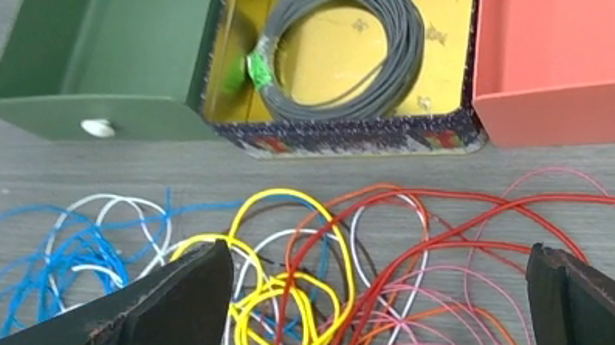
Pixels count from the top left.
Input: Advance the TCP 24 inches along its approach direction: would it remain short of the green tray at 112,36? (Y/N)
Output: N.
Input: Do we move right or left to line up with the green tray at 112,36?
Output: Left.
